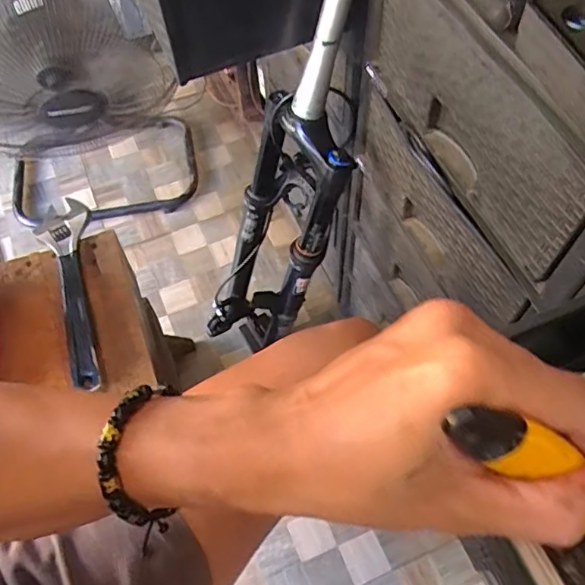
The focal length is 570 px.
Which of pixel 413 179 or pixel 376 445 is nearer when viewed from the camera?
pixel 376 445

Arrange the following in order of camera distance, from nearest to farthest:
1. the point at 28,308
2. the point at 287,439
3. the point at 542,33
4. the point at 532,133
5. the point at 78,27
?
the point at 287,439 < the point at 542,33 < the point at 532,133 < the point at 28,308 < the point at 78,27

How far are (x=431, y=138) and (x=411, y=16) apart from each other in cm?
12.1

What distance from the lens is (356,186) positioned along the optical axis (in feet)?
2.789

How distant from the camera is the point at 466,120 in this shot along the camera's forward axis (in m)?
0.508

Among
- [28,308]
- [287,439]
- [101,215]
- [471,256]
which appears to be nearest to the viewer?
[287,439]

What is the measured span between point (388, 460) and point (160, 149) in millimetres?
1354

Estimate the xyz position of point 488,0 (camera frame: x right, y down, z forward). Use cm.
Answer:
(14.3, -21.3, 41.6)

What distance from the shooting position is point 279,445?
22.2 cm

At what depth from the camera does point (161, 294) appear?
1.224 metres

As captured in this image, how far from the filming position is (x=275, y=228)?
52.06 inches

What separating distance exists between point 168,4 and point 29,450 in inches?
17.85

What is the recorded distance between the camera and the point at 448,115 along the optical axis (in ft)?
1.782

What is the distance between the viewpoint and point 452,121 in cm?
53.6

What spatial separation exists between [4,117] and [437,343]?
3.698 ft

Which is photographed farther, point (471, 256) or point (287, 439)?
point (471, 256)

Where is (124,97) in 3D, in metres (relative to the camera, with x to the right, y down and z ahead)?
(-0.317, -0.368, 1.077)

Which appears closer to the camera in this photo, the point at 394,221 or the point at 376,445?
the point at 376,445

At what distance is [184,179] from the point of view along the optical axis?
1384 mm

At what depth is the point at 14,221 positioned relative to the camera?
1.317 metres

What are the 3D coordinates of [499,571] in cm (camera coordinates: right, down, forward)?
(11.8, 16.0, 32.6)

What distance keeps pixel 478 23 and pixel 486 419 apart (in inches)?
14.52

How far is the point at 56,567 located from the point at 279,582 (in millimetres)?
610
